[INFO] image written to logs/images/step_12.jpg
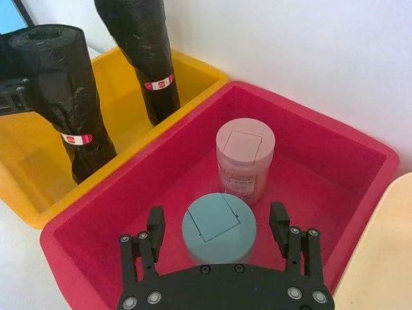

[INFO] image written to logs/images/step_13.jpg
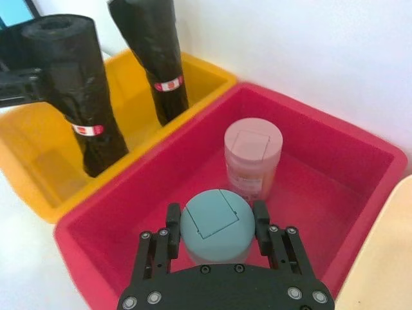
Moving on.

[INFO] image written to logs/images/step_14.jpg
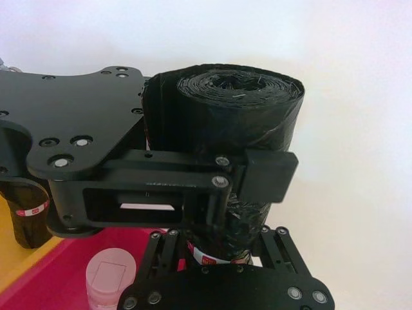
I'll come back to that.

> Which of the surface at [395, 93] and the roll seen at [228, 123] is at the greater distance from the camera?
surface at [395, 93]
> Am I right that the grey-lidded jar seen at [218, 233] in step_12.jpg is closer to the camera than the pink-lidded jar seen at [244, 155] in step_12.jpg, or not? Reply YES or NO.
YES
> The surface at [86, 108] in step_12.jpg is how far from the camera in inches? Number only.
8.2
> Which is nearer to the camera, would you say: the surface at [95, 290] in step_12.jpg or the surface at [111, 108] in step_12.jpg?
surface at [95, 290] in step_12.jpg
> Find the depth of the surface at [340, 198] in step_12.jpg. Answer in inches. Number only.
10.0
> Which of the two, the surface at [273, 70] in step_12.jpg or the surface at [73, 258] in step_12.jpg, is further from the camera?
surface at [273, 70] in step_12.jpg
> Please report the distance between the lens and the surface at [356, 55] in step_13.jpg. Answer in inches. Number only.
8.0
